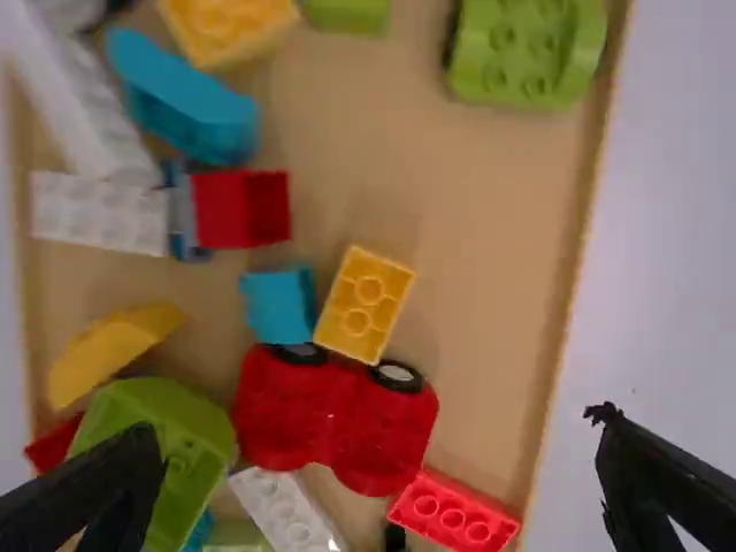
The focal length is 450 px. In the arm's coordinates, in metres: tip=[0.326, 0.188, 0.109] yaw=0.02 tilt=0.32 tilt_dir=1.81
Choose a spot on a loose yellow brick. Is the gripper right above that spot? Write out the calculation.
Loose yellow brick: at (365, 306)
Spot straight below the gripper: (396, 322)
Gap right in the image ≈ -0.014 m
Gap up in the image ≈ 0.007 m
Image right, in the arm's axes = (cos(yaw), sin(yaw)) = (cos(0.02), sin(0.02)) = (1.000, 0.020)
Image up, in the arm's axes = (-sin(yaw), cos(yaw)) = (-0.020, 1.000)
Move = gap right × image right + gap up × image up = -0.014 × (1.000, 0.020) + 0.007 × (-0.020, 1.000) = (-0.014, 0.007) m
Target = tip + move = (0.326, 0.188) + (-0.014, 0.007) = (0.312, 0.195) m
Length of the move = √((-0.014)² + 0.007²) = 0.016 m
Lined up (within 0.02 m)? 0.016 < 0.02, so yes
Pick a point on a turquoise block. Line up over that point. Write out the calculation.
Turquoise block: at (280, 306)
Spot straight below the gripper: (396, 322)
Gap right in the image ≈ -0.052 m
Gap up in the image ≈ 0.008 m
Image right, in the arm's axes = (cos(yaw), sin(yaw)) = (cos(0.02), sin(0.02)) = (1.000, 0.020)
Image up, in the arm's axes = (-sin(yaw), cos(yaw)) = (-0.020, 1.000)
Move = gap right × image right + gap up × image up = -0.052 × (1.000, 0.020) + 0.008 × (-0.020, 1.000) = (-0.052, 0.007) m
Target = tip + move = (0.326, 0.188) + (-0.052, 0.007) = (0.274, 0.195) m
Length of the move = √((-0.052)² + 0.007²) = 0.052 m
Lined up before the move (within 0.02 m)? 0.052 ≥ 0.02, so no
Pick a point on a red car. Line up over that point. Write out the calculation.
Red car: at (336, 421)
Spot straight below the gripper: (396, 322)
Gap right in the image ≈ -0.029 m
Gap up in the image ≈ -0.048 m
Image right, in the arm's axes = (cos(yaw), sin(yaw)) = (cos(0.02), sin(0.02)) = (1.000, 0.020)
Image up, in the arm's axes = (-sin(yaw), cos(yaw)) = (-0.020, 1.000)
Move = gap right × image right + gap up × image up = -0.029 × (1.000, 0.020) + (-0.048) × (-0.020, 1.000) = (-0.028, -0.049) m
Target = tip + move = (0.326, 0.188) + (-0.028, -0.049) = (0.298, 0.139) m
Length of the move = √((-0.028)² + (-0.049)²) = 0.056 m
Lined up before the move (within 0.02 m)? 0.056 ≥ 0.02, so no
